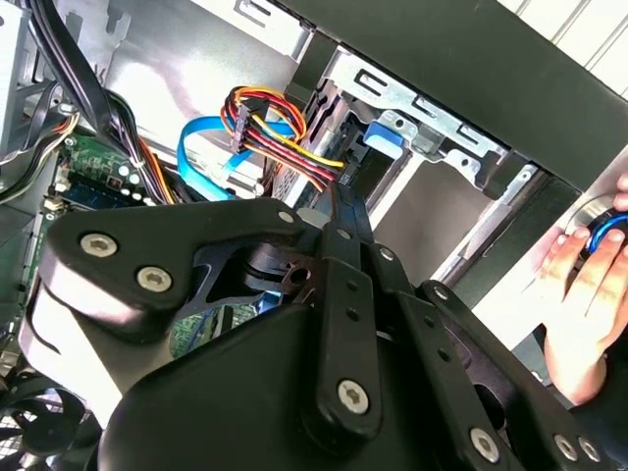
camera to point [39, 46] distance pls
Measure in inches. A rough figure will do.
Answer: Roughly 7 inches from the viewpoint.
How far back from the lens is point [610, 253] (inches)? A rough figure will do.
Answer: 13 inches.
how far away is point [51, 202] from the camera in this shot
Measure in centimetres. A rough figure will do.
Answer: That's 30 centimetres.
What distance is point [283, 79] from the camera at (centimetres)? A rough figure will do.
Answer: Looks like 30 centimetres.
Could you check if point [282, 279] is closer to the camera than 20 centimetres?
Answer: yes
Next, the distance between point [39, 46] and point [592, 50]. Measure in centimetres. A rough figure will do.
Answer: I get 37 centimetres.
